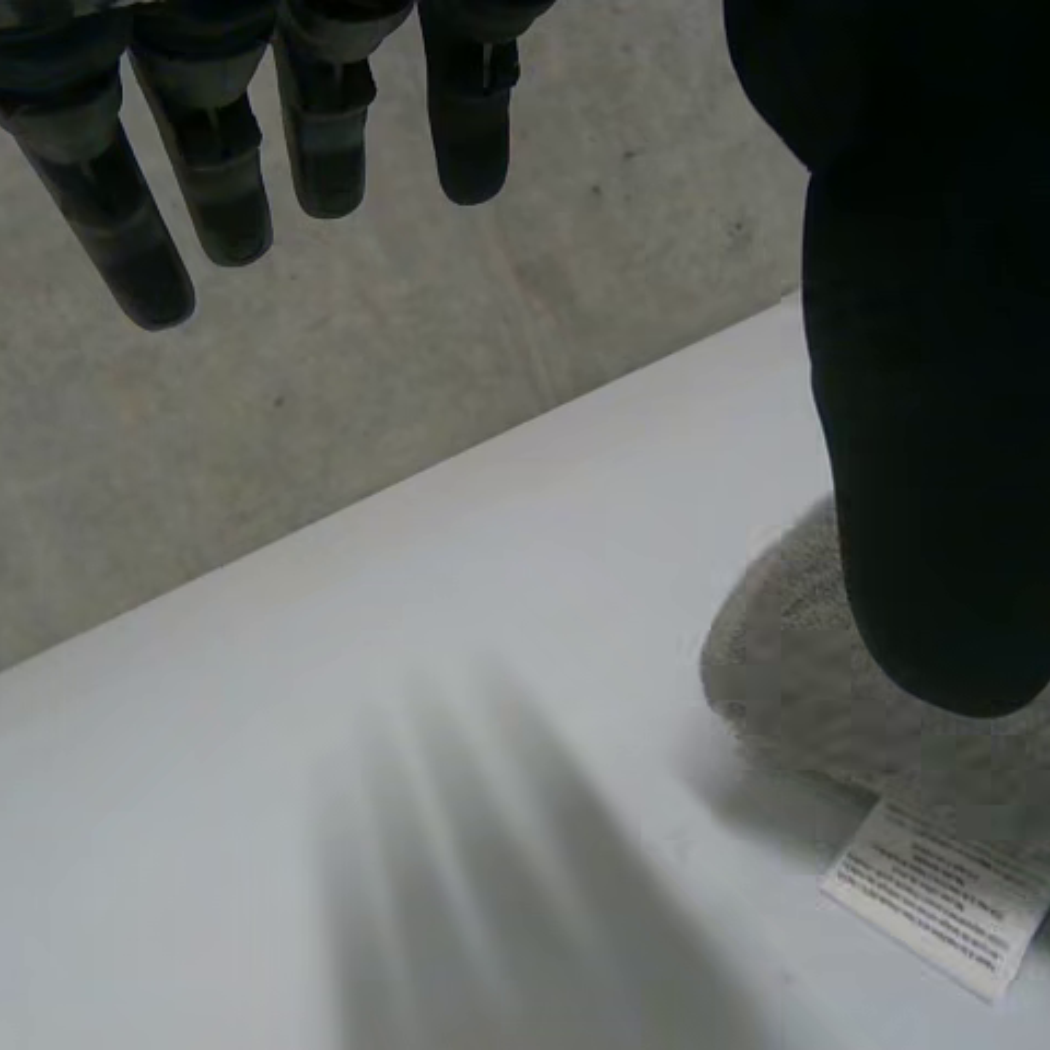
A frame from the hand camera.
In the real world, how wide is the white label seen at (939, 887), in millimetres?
Best guess: 42 mm.
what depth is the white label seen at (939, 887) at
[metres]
The white label seen at (939, 887) sits about 0.188 m away.
